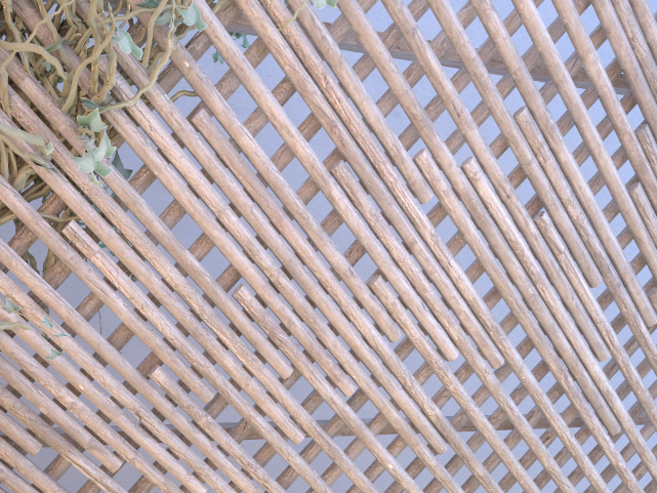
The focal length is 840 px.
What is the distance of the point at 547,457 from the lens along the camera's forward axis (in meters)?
2.15

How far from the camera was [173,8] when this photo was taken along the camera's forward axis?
1.78 metres

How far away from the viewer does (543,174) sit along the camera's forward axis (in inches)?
83.7

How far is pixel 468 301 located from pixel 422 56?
1.56 feet

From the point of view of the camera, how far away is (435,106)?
82.0 inches

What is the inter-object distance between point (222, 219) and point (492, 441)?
813 millimetres

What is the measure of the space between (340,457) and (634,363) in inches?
84.6

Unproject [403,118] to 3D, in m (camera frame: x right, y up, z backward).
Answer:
(0.26, 0.40, -3.38)

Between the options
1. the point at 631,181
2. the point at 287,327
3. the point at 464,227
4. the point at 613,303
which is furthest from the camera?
the point at 613,303

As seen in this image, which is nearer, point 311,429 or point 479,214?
point 311,429

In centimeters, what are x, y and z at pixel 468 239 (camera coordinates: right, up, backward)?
(31, 2, -206)

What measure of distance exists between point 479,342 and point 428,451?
274mm

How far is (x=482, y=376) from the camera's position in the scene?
6.83 feet

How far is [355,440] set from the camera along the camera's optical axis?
2034 millimetres

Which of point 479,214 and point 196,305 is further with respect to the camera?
point 479,214

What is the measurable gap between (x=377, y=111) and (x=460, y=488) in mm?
829

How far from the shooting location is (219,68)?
3.21 metres

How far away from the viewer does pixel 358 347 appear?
77.0 inches

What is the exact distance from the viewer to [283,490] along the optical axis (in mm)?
1891

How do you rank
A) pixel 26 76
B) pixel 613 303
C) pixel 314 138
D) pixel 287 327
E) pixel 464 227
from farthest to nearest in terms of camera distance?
pixel 613 303 > pixel 314 138 > pixel 464 227 > pixel 287 327 > pixel 26 76

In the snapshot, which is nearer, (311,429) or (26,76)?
(26,76)

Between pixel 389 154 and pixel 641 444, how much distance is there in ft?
3.31

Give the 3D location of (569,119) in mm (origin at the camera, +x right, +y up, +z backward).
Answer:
(549, 264, -2213)
